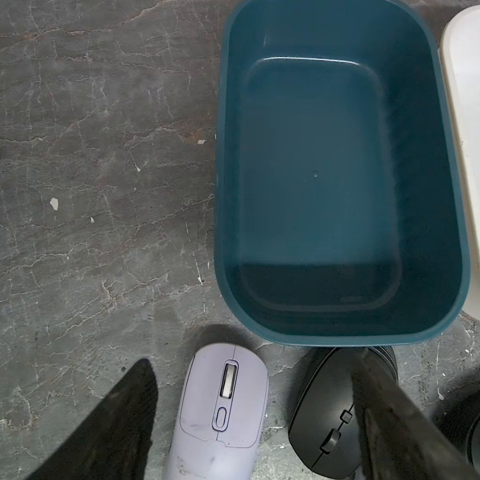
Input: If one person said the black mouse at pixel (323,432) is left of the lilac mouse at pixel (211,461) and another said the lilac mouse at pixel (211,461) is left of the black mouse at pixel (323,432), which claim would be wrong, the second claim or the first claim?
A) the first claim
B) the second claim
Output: A) the first claim
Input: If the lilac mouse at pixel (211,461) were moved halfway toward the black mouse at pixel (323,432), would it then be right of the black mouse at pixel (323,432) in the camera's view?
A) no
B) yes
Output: A) no
